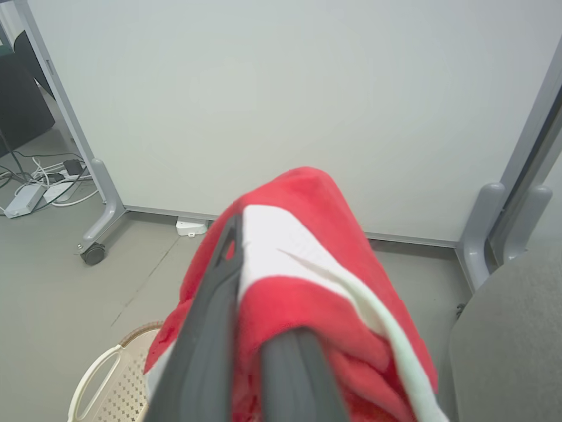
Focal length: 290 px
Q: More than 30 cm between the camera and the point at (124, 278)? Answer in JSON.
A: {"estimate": true}
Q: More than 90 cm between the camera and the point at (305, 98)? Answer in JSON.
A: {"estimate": false}
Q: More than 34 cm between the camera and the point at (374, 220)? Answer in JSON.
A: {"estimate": true}
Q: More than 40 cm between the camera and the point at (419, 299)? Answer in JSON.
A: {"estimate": true}
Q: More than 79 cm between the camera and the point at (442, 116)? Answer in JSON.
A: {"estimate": false}
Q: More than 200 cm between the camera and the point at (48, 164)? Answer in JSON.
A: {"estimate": false}
